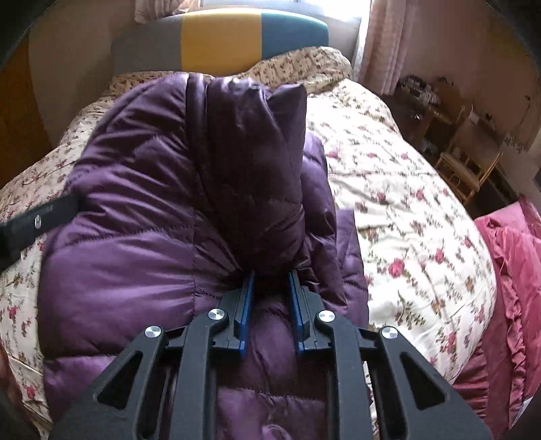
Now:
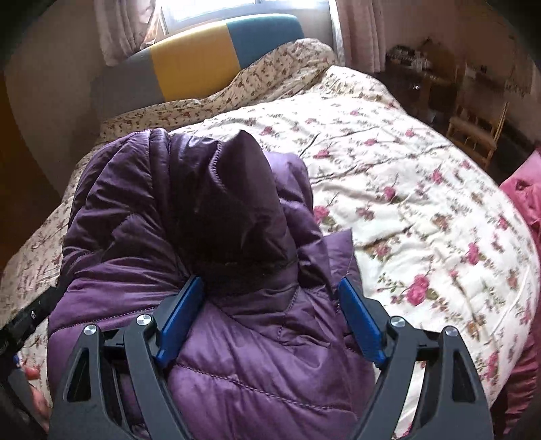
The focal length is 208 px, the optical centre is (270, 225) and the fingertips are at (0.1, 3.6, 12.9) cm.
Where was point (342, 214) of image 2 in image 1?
[344, 203]
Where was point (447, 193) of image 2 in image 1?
[425, 209]
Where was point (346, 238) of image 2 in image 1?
[349, 216]
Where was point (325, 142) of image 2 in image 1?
[335, 146]
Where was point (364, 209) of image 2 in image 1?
[361, 204]
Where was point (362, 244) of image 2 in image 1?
[358, 227]
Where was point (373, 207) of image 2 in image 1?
[367, 204]
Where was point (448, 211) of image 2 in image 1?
[424, 221]
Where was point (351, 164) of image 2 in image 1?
[354, 168]
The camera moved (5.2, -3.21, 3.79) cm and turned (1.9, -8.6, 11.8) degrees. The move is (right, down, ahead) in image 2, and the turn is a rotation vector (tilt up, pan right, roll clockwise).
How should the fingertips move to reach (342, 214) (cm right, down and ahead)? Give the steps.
Match in image 1: (344, 203)
Lens distortion: small
Corrected for the turn = (344, 203) rotated by (-1.9, 8.6, -11.8) degrees = (375, 190)
Parallax in x = 375 − 342 = 33 px
Pixels from centre = 375 − 270 = 105 px
Depth = (focal length × move right − pixels from centre × move ahead) / parallax = (208 × 5.2 − 105 × 3.79) / 33 = (1081.6 − 397.95) / 33 = 683.65 / 33 = 20.7 cm
Right of the camera ≈ 7.5 cm
Down from the camera ≈ -1.2 cm
From the fingertips = (right, down, depth) − fingertips = (7.5, -1.2, 20.7) − (0.1, 3.6, 12.9) = (7.4, -4.8, 7.8) cm
Between the fingers? no
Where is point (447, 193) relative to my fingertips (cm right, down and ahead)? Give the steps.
Match in image 1: (425, 209)
Lens distortion: too large to triangulate
Depth by eye ≈ 19.0 cm
Right of the camera ≈ 22.4 cm
Down from the camera ≈ -4.0 cm
From the fingertips = (right, down, depth) − fingertips = (22.4, -4.0, 19.0) − (0.1, 3.6, 12.9) = (22.3, -7.6, 6.1) cm
Between the fingers? no
